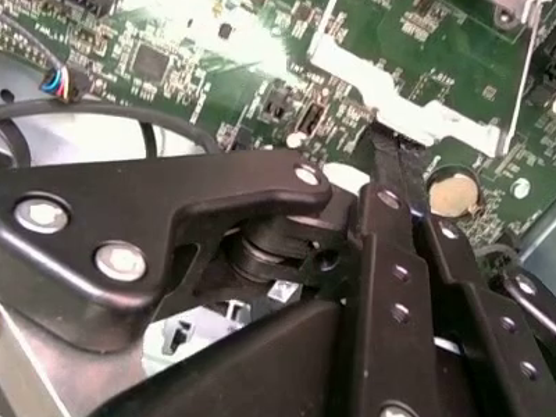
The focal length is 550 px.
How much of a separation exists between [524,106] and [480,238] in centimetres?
6.0

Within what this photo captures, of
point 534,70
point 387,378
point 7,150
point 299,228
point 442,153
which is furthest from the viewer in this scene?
point 7,150

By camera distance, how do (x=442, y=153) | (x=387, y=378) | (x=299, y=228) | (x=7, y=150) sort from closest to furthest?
(x=387, y=378) < (x=299, y=228) < (x=442, y=153) < (x=7, y=150)

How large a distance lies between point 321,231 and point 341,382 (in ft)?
0.147

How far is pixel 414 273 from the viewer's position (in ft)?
0.306

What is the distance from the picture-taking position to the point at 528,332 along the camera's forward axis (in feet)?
0.301

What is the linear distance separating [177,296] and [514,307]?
0.061m

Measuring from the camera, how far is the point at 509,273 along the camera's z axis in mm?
117

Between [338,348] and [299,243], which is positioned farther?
[299,243]

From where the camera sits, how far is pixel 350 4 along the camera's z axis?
0.181 m

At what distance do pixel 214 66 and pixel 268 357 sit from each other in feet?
0.478

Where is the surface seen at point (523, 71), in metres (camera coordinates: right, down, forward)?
(0.085, -0.048, 0.183)

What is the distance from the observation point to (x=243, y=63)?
0.645ft

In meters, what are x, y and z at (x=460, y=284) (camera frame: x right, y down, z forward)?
(0.034, 0.014, 0.101)

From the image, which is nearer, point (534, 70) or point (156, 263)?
point (156, 263)

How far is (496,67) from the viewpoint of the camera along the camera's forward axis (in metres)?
0.186

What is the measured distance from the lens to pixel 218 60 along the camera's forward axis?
19.7cm

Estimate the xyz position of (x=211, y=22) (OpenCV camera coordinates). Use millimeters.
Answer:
(-22, -63, 190)

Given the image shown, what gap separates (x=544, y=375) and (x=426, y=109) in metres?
0.127

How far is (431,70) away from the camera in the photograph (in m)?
0.189

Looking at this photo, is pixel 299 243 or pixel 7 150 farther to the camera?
pixel 7 150

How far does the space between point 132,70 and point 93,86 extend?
1.7 cm

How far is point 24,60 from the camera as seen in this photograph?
206 millimetres
